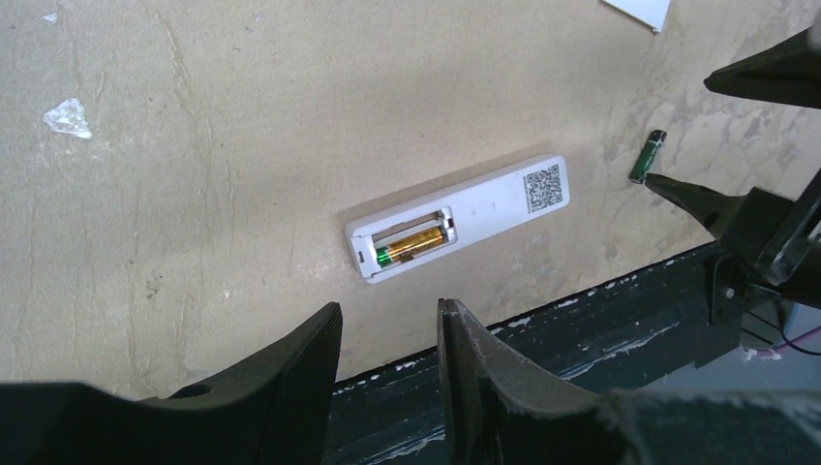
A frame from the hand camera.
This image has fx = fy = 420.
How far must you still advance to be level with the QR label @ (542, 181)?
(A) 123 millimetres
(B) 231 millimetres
(A)
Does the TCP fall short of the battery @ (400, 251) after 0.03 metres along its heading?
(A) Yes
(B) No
(A)
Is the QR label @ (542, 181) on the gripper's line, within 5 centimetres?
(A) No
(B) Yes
(A)
